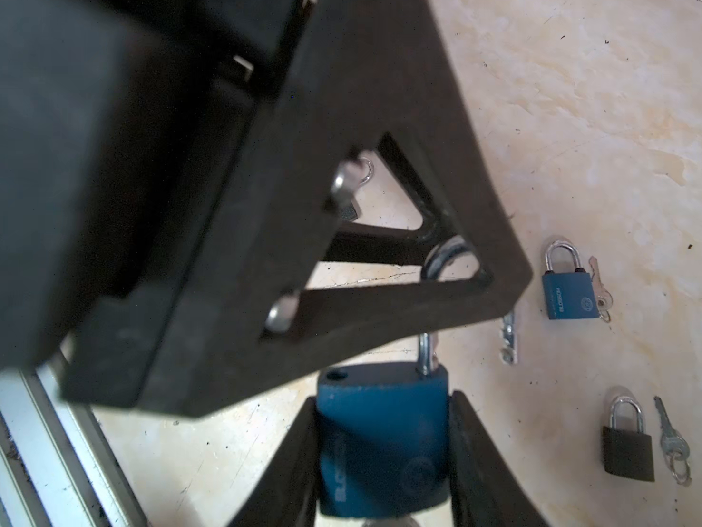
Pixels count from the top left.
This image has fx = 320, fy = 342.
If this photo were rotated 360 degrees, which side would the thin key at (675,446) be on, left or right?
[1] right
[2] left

1

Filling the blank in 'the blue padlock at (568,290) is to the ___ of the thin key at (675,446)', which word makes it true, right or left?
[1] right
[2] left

2

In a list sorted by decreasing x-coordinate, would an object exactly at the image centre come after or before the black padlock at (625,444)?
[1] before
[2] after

2

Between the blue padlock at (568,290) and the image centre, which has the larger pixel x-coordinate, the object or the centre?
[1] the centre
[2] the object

2

